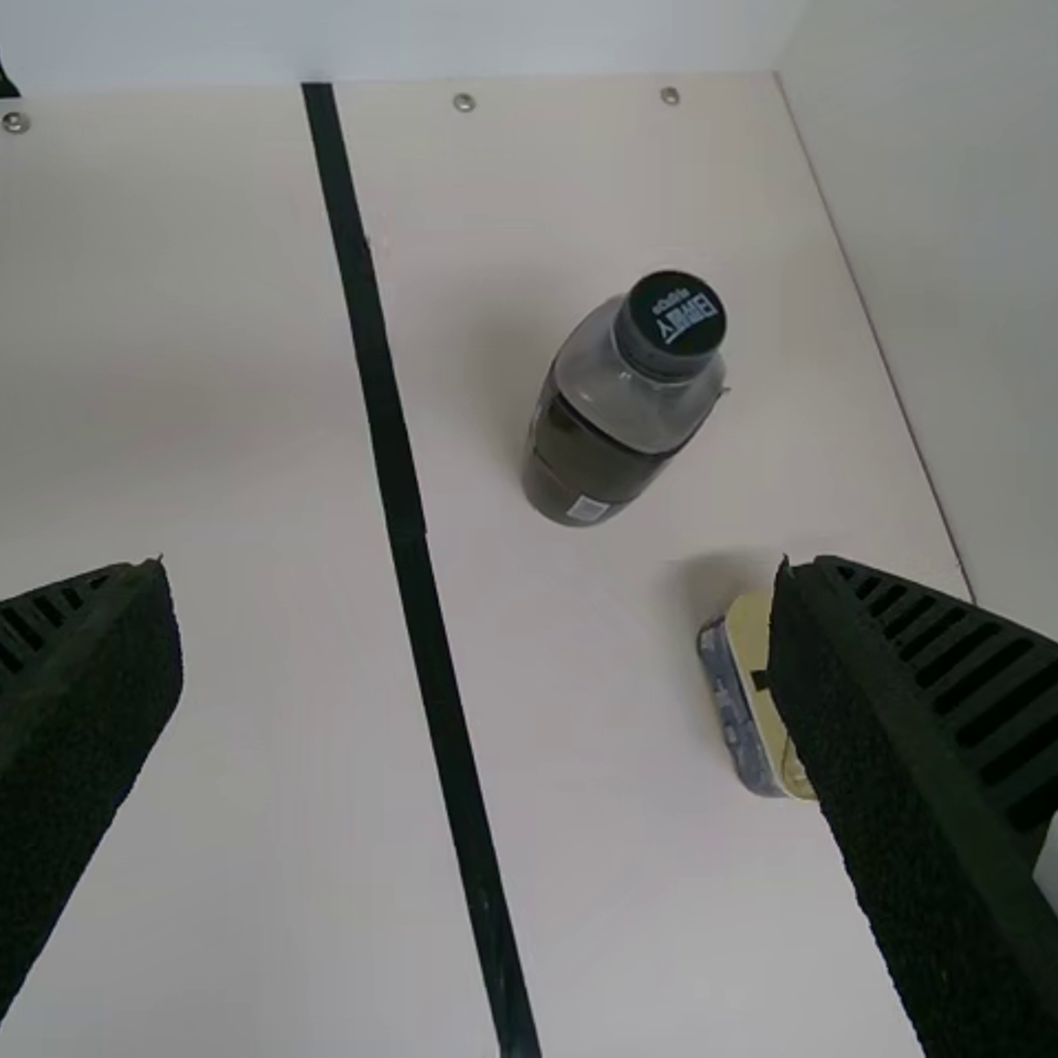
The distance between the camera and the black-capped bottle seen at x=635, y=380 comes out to 33.7 centimetres.
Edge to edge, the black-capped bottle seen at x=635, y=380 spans 6.4 centimetres.
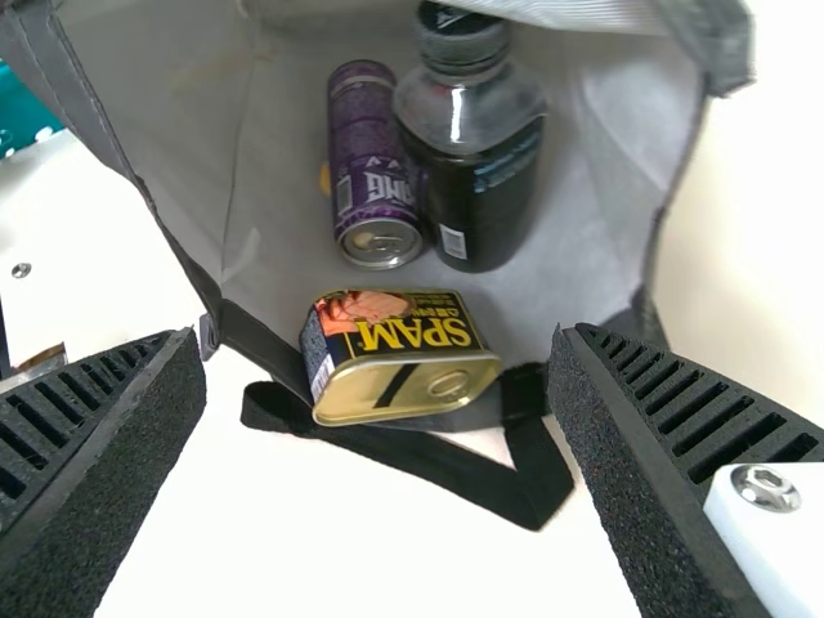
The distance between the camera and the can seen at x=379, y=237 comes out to 31.8 centimetres.
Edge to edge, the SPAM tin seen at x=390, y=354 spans 9.1 centimetres.
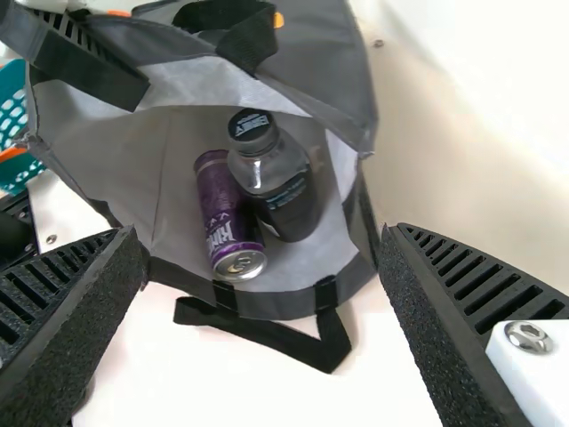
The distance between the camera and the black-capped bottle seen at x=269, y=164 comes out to 31.0 centimetres.
